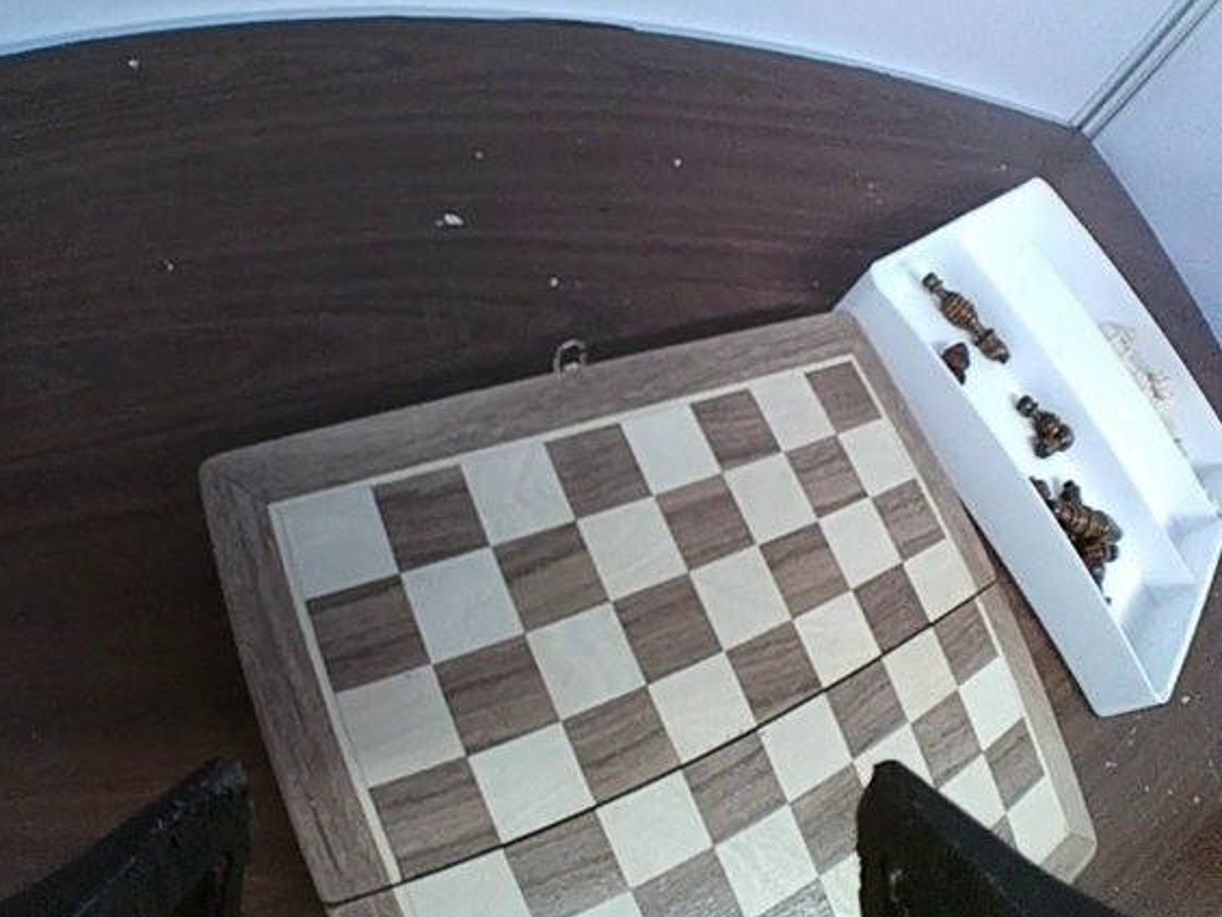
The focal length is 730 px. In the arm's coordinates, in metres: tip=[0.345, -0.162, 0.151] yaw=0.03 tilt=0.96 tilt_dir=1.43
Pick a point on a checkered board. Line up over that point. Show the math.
Checkered board: at (546, 619)
Spot straight below the gripper: (461, 808)
Offset right in the picture ≈ 0.024 m
Offset up in the picture ≈ 0.060 m
Picture right, in the arm's axes = (cos(yaw), sin(yaw)) = (cos(0.03), sin(0.03)) = (1.000, 0.030)
Picture up, in the arm's axes = (-sin(yaw), cos(yaw)) = (-0.030, 1.000)
Move = offset right × picture right + offset up × picture up = 0.024 × (1.000, 0.030) + 0.060 × (-0.030, 1.000) = (0.022, 0.061) m
Goal = tip + move = (0.345, -0.162) + (0.022, 0.061) = (0.367, -0.101) m
Length of the move = √(0.022² + 0.061²) = 0.065 m
Lined up before moving (within 0.02 m)? 0.065 ≥ 0.02, so no
